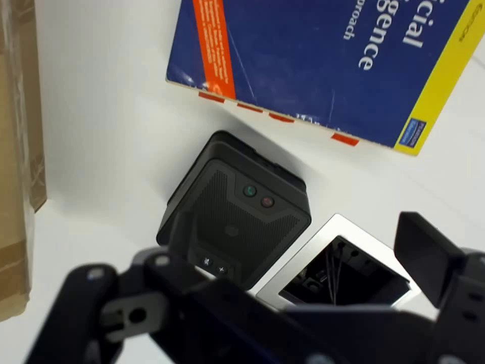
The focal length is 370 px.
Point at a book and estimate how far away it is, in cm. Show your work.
Position in the image: (313, 66)
Edges: (166, 77), (458, 77)
Apparent size = 458 - 166 = 292 px
Physical size ≈ 24.7 cm
Distance = focal length · physical size / apparent size = 370 · 24.7 / 292 = 31.3 cm
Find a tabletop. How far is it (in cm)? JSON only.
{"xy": [101, 167], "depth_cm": 42.2}
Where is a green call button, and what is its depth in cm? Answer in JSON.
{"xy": [250, 191], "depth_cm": 34.1}
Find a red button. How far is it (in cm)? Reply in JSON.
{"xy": [267, 202], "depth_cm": 34.6}
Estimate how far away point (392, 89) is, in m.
0.320
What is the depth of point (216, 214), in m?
0.353
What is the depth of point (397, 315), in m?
0.094
